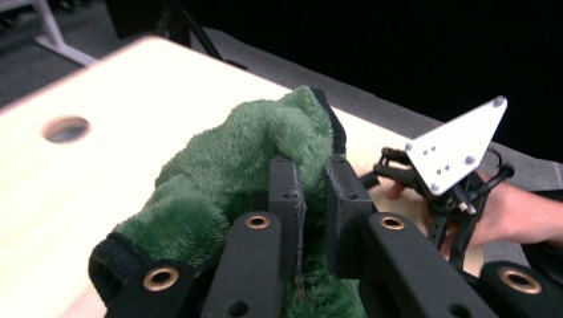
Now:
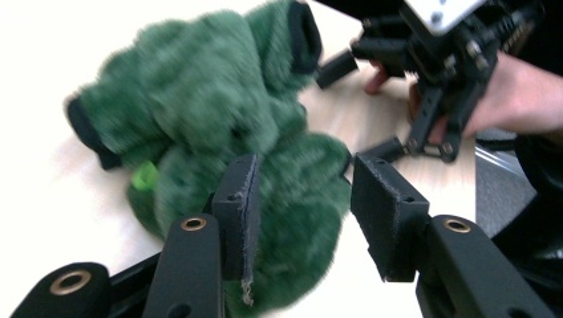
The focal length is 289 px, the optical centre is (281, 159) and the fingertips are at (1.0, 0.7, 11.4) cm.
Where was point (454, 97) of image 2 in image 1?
[455, 230]
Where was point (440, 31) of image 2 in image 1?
[437, 193]
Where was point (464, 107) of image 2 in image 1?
[463, 237]
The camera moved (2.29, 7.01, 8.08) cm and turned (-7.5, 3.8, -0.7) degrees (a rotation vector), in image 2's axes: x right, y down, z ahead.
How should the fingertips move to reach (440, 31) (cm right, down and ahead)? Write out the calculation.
Same point in image 1: (437, 193)
Lens distortion: small
With the camera's turn undone = (437, 193) rotated by (7.5, -3.8, 0.7) degrees = (412, 156)
Shift in y = 156 - 31 = 125 px
Pixels from centre = 156 - 159 = -3 px
Depth = (focal length * move down - pixels from centre * move ahead) / shift = (289 * 7.01 - (-3) * 8.08) / 125 = (2025.89 - (-24.24)) / 125 = 2050.13 / 125 = 16.4 cm
Right of the camera: about 9.1 cm
Down from the camera: about -7.4 cm
From the fingertips = (right, down, depth) - fingertips = (9.1, -7.4, 16.4) - (1.0, 0.7, 11.4) = (8.1, -8.1, 5.0) cm
Would closing now pinch that exact spot? no
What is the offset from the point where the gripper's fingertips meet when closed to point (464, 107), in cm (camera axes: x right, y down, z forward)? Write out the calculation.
Same point in image 1: (463, 237)
Lens distortion: small
With the camera's turn undone = (463, 237) rotated by (7.5, -3.8, 0.7) degrees = (432, 197)
Shift in y = 197 - 107 = 90 px
Pixels from centre = 197 - 159 = 38 px
Depth = (focal length * move down - pixels from centre * move ahead) / shift = (289 * 7.01 - 38 * 8.08) / 90 = (2025.89 - 307.04) / 90 = 1718.85 / 90 = 19.1 cm
Right of the camera = (x - centre x) * depth / focal length = (464 - 281) * 19.1 / 289 = 12.1 cm
Down from the camera = (y - centre y) * depth / focal length = (107 - 159) * 19.1 / 289 = -3.4 cm
From the fingertips = (right, down, depth) - fingertips = (12.1, -3.4, 19.1) - (1.0, 0.7, 11.4) = (11.1, -4.1, 7.7) cm
Would closing now pinch that exact spot? no
